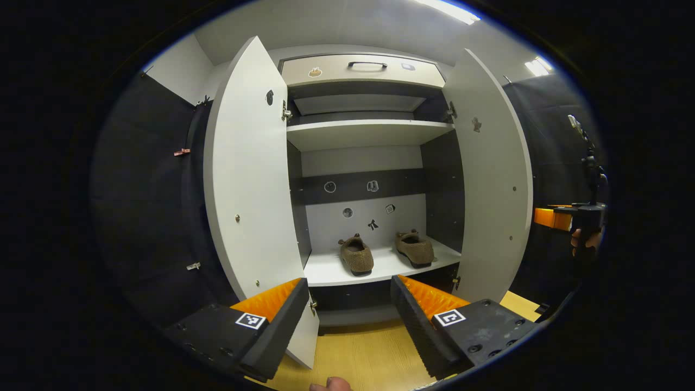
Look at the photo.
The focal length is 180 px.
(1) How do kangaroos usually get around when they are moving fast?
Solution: They hop on their strong back legs.
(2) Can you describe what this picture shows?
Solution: A gripper with black and orange jaws faces an open white and dark cabinet with items inside, seen through a round wide-angle lens.
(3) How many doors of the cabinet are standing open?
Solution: Two
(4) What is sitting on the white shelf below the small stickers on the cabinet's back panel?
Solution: A pair of brown shoes
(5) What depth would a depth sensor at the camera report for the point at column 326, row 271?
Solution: Approx. 455 millimeters
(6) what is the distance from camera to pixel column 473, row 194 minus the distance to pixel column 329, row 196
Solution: Approx. -286 millimeters
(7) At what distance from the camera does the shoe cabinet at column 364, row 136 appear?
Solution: Approx. 515 millimeters
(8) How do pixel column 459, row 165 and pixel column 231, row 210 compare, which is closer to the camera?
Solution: Pixel column 231, row 210
